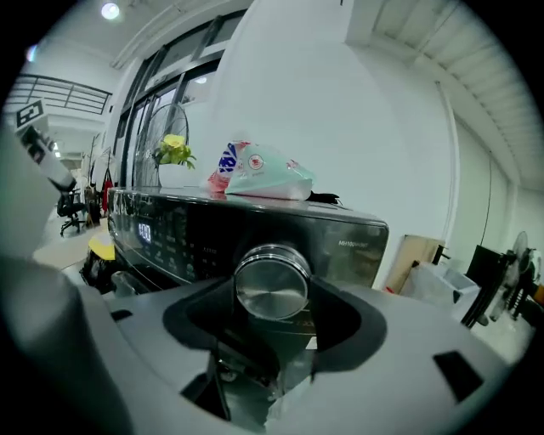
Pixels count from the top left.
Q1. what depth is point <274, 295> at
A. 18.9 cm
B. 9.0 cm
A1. B.

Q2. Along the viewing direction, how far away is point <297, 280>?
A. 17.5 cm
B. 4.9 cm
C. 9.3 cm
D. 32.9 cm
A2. C.

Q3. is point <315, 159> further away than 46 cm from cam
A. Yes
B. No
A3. A.

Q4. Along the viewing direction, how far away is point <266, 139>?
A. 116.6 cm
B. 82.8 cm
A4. B.

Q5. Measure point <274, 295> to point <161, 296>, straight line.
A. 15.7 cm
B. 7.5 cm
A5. B.

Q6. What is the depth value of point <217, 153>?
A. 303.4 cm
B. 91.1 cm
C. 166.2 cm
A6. B.

